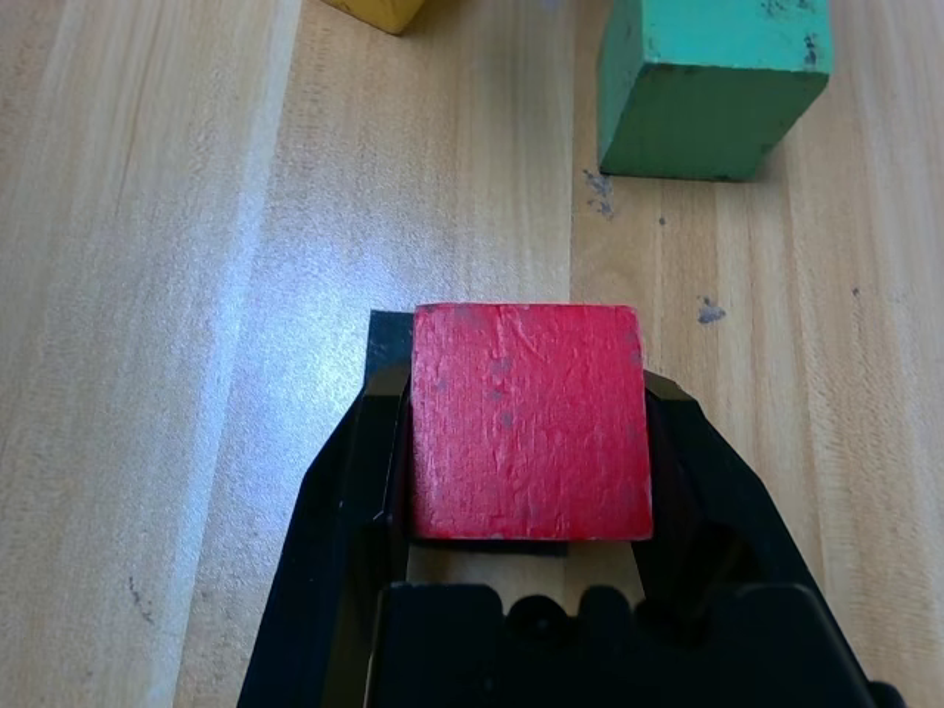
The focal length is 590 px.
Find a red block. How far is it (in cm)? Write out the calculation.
Pixel: (530, 419)
Opposite edges: (531, 304), (531, 540)
Size in the image = 540 - 304 = 236 px
Actual size ~ 4.1 cm
Distance = focal length * actual size / size in the image = 590 * 4.1 / 236 = 10.2 cm
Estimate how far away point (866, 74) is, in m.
0.169
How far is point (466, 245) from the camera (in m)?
0.153
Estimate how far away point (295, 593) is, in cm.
7.0
